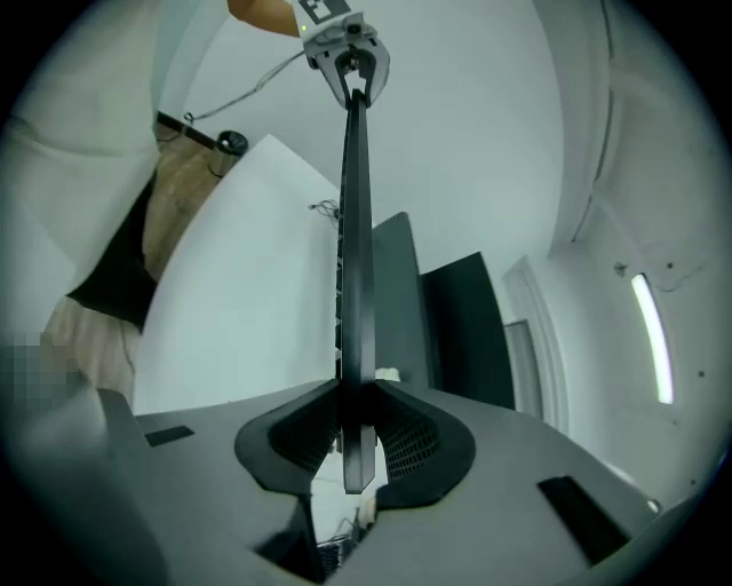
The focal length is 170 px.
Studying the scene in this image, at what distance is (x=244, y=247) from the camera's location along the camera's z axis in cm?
38.8

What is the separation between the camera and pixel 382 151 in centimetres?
100.8

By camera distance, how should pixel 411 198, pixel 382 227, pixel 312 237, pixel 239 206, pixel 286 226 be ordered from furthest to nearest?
pixel 411 198
pixel 382 227
pixel 312 237
pixel 286 226
pixel 239 206

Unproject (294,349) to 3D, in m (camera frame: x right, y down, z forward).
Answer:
(-0.183, 0.150, 0.429)

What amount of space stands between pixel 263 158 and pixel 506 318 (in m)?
3.623

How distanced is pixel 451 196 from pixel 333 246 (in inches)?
51.95

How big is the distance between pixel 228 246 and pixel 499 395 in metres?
0.817

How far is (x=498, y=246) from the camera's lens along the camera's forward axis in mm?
1978

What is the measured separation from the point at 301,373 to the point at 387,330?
0.288 metres

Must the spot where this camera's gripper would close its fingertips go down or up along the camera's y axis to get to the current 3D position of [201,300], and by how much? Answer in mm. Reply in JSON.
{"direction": "up", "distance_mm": 37}

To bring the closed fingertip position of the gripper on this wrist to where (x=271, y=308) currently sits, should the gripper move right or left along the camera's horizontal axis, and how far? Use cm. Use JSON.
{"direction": "left", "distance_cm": 22.9}

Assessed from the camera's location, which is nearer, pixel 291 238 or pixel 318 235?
pixel 291 238

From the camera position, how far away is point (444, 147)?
37.76 inches

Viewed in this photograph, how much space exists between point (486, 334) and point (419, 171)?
1.278m

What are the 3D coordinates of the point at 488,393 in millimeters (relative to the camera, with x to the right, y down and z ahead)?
(358, 287, 390)

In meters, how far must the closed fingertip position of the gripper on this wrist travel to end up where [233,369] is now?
0.354

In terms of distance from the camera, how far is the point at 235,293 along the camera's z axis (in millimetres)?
349

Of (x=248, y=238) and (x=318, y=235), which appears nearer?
(x=248, y=238)

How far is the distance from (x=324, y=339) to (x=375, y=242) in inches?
18.29

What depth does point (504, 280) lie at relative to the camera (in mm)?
2724

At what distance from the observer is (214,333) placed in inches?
11.55

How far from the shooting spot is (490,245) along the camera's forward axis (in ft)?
6.414

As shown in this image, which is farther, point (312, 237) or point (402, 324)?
point (312, 237)

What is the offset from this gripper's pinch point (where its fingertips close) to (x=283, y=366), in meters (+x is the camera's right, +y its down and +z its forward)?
(-0.195, 0.132, 0.285)

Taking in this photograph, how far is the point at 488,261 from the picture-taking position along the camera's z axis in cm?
228.2

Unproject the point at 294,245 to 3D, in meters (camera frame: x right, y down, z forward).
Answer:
(-0.219, -0.151, 0.518)

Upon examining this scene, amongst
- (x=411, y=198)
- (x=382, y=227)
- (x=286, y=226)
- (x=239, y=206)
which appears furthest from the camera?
(x=411, y=198)
